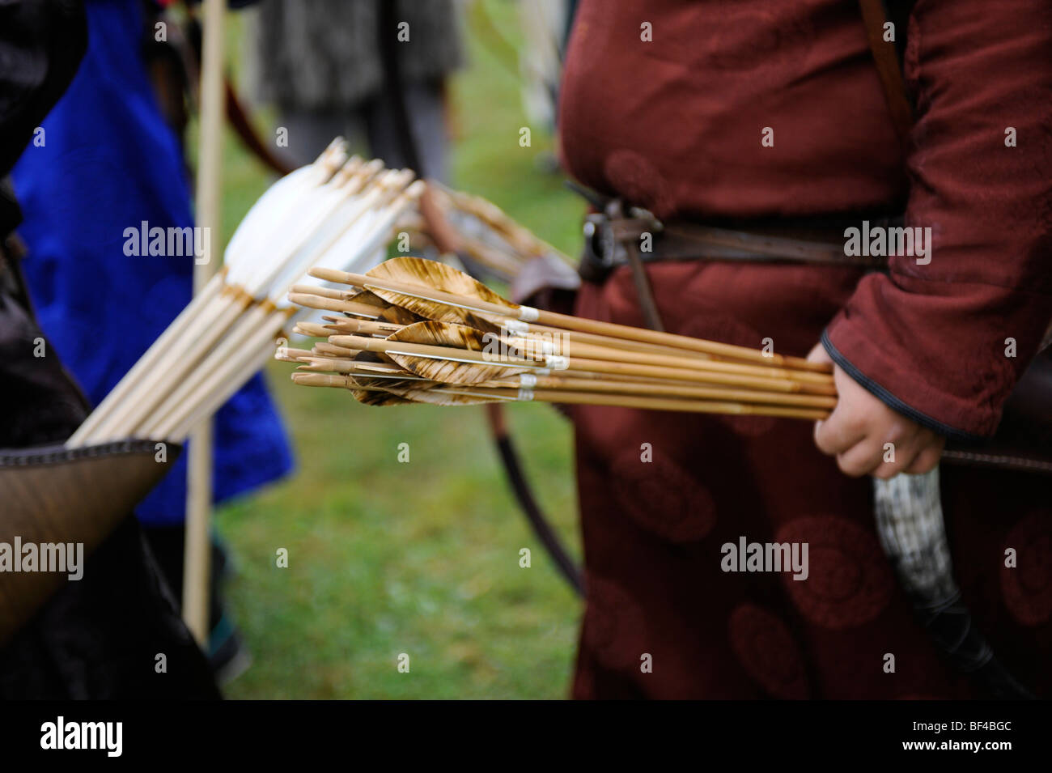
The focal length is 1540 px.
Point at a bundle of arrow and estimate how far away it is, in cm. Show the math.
Pixel: (525, 350)
Endpoints: (298, 325), (832, 392)
Apparent size = √((832 - 298)² + (392 - 325)²) = 538 px
Physical size ≈ 38.0 cm
Depth = focal length · physical size / apparent size = 1540 · 38.0 / 538 = 108.8 cm
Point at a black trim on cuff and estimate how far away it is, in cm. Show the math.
Pixel: (891, 397)
Endpoints: (821, 343), (979, 442)
Apparent size = √((979 - 821)² + (442 - 343)²) = 186 px
Physical size ≈ 13.4 cm
Depth = focal length · physical size / apparent size = 1540 · 13.4 / 186 = 110.9 cm
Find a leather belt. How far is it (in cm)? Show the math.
Pixel: (715, 239)
Endpoints: (586, 239), (898, 224)
Apparent size = √((898 - 586)² + (239 - 224)²) = 312 px
Physical size ≈ 25.4 cm
Depth = focal length · physical size / apparent size = 1540 · 25.4 / 312 = 125.4 cm
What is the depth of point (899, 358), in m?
1.105
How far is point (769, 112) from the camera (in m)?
1.175
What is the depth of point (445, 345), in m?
1.057
